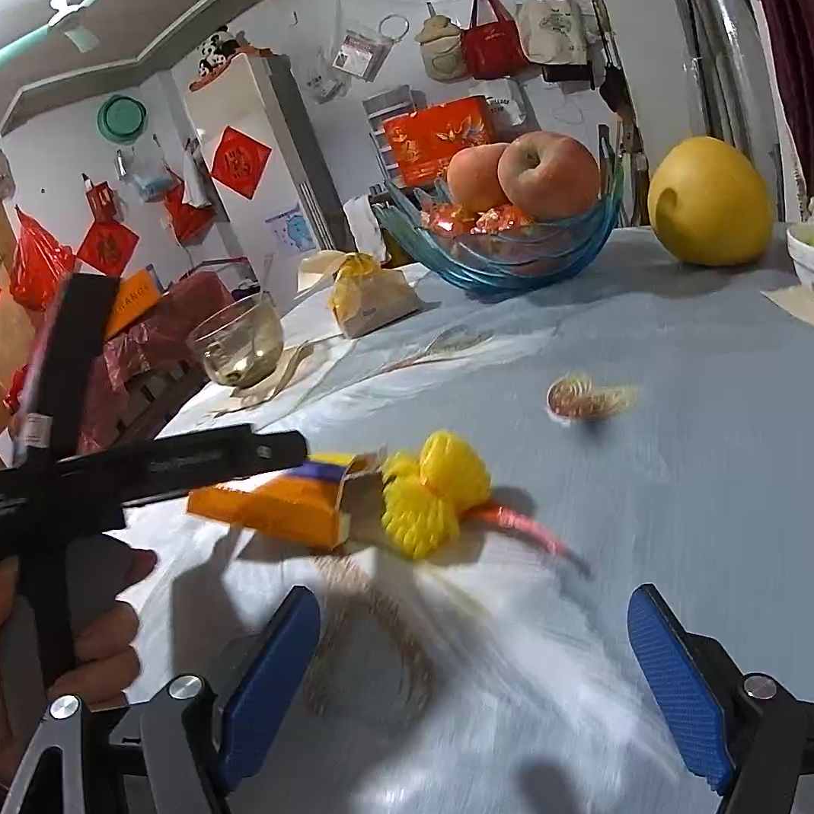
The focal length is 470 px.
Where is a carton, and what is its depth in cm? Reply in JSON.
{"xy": [280, 510], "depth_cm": 22.0}
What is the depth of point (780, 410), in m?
0.212
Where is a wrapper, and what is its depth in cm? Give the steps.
Pixel: (585, 400)
Opposite edges: (546, 396), (634, 402)
Size in the image = sqrt((634 - 546)^2 + (402 - 396)^2) = 88 px
True size ≈ 5.2 cm
Distance from the camera = focal length * true size / size in the image = 470 * 5.2 / 88 = 27.8 cm
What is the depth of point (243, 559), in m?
0.239
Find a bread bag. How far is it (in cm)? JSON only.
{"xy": [371, 297], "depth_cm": 44.9}
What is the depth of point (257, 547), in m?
0.245
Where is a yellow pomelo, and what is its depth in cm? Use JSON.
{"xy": [710, 205], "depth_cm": 31.9}
